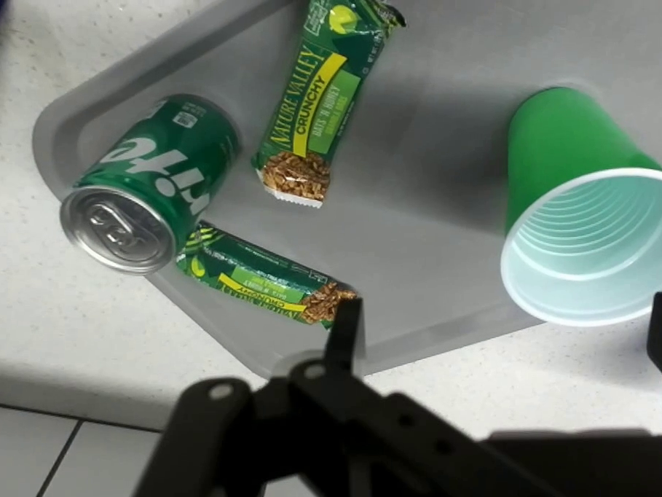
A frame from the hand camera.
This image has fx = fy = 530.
If this photo were printed on thin paper and viewed from the front, which side would the green cup at (611,230) be on, right or left?
right
Which side edge of the image, right or left, would the green cup at (611,230) reach first if pushed sideways along the shortest route out?
right
Would swinging the camera left bring the green Sprite can at (138,199) closer to the middle of the image?
yes
